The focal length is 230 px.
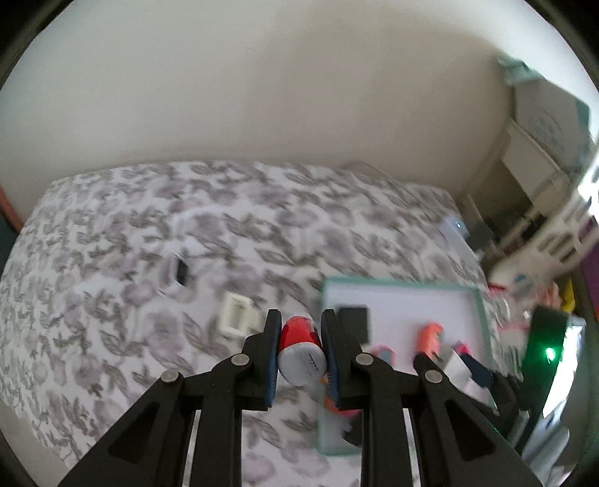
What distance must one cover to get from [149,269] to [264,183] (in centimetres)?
26.6

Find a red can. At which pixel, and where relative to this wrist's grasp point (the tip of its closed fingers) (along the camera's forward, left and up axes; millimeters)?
(300, 348), offset (-45, -1, -1)

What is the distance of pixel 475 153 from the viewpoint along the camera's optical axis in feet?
1.413

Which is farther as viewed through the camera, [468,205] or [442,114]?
[468,205]

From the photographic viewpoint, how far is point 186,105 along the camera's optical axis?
371 mm

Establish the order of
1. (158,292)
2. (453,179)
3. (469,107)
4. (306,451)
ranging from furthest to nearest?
(453,179), (469,107), (158,292), (306,451)

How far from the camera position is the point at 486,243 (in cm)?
33.5

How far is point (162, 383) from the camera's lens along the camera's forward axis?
0.199 ft

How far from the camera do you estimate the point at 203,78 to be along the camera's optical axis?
327 mm

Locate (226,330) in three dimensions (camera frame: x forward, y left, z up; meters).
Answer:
(0.255, 0.086, -0.087)

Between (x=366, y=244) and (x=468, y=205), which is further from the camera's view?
(x=468, y=205)

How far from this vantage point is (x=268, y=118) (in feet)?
1.359

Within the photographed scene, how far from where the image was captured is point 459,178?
0.503 m

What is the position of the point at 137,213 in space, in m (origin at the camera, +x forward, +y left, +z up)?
(0.368, 0.318, 0.086)

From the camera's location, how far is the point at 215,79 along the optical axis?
33.3 centimetres

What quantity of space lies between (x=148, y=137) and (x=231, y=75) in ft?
0.843

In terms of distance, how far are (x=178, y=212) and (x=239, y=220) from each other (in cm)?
11.8

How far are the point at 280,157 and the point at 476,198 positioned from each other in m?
0.552
